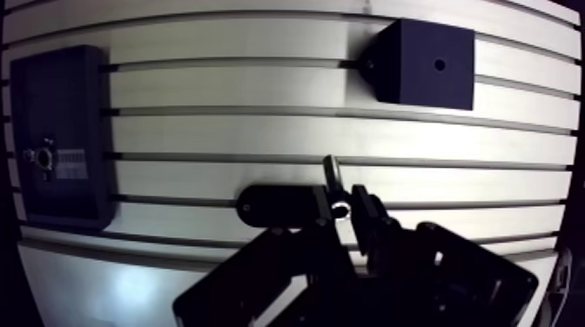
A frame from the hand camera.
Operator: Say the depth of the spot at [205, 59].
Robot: Approximately 331 millimetres
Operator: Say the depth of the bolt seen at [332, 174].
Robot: Approximately 189 millimetres
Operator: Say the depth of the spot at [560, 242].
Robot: Approximately 372 millimetres
